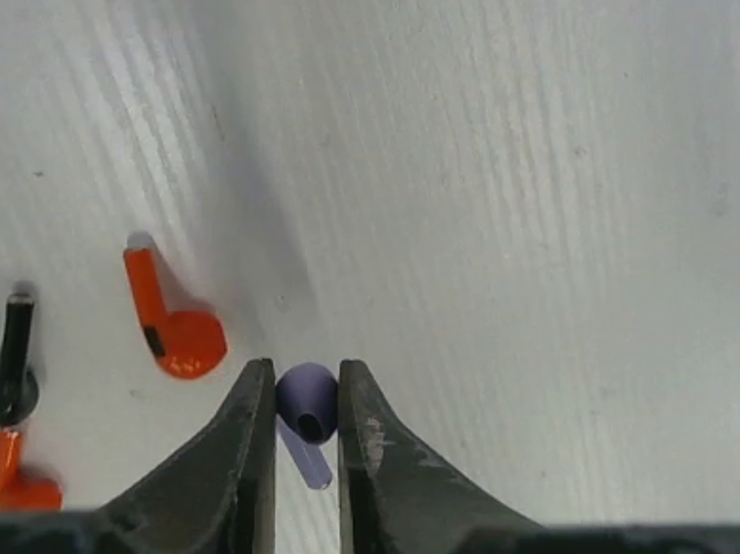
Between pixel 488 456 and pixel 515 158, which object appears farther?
pixel 488 456

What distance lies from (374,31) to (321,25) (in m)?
0.010

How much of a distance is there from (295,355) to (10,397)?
0.065 metres

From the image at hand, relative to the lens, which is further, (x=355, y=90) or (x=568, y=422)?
(x=568, y=422)

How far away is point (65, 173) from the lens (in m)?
0.146

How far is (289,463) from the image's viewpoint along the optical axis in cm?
18.9

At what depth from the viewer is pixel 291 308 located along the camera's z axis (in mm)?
167

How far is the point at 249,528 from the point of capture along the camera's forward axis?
0.232 feet

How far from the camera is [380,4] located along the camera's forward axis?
5.42 inches

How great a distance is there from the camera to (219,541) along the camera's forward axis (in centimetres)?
6.6

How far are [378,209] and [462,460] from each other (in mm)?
75

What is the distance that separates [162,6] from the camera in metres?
0.133

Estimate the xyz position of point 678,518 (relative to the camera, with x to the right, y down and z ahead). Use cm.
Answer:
(8.6, 6.8, 21.3)

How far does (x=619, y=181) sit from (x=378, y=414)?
8.2 cm

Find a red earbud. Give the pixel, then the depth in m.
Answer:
(175, 331), 0.159 m

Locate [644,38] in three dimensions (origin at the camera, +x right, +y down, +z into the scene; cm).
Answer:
(5.3, -4.6, 14.6)

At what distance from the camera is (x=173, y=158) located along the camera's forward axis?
14.7 centimetres

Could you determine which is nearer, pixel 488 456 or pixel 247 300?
pixel 247 300

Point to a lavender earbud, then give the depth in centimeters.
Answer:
(308, 401), 13.7 centimeters
